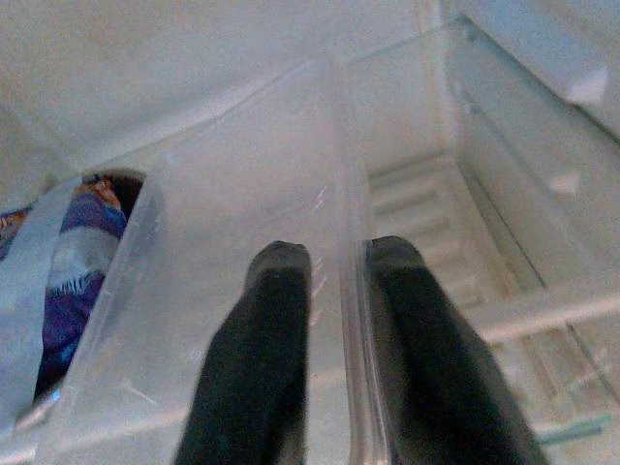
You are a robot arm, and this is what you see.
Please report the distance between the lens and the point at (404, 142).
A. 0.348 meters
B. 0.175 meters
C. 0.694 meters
A.
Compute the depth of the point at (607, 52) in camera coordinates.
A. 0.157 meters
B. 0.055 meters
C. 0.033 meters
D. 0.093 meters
A.
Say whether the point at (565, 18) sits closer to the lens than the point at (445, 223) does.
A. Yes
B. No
A.
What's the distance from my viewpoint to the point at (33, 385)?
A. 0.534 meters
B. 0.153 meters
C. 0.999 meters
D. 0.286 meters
B.
